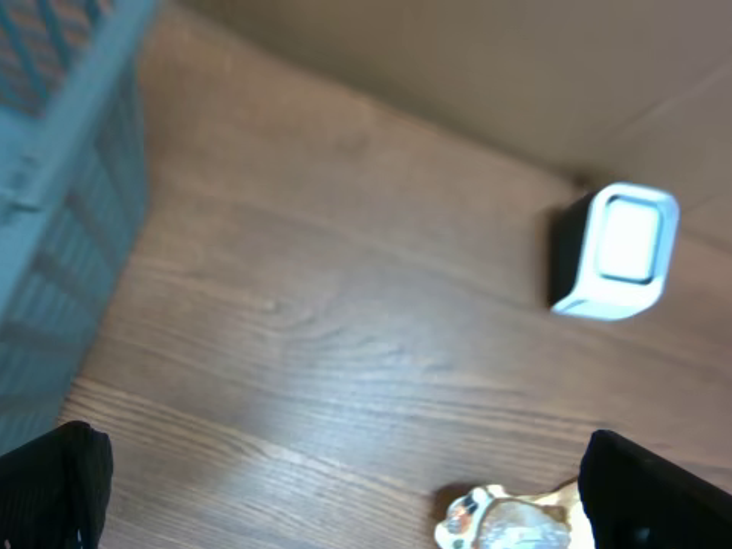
[INFO] camera distance the surface at (552, 398) minus the surface at (474, 525): 8 centimeters
[INFO] distance camera to the surface at (188, 46): 52 centimeters
[INFO] the surface at (188, 46) → the surface at (552, 398) length: 53 centimeters
[INFO] farther one between the surface at (34, 191) and the surface at (660, 211): the surface at (660, 211)
[INFO] camera-to-surface at (398, 451) distance: 47 centimeters
[INFO] the surface at (307, 135) distance from viewpoint: 52 centimeters
[INFO] the surface at (307, 135) → the surface at (660, 211) length: 36 centimeters
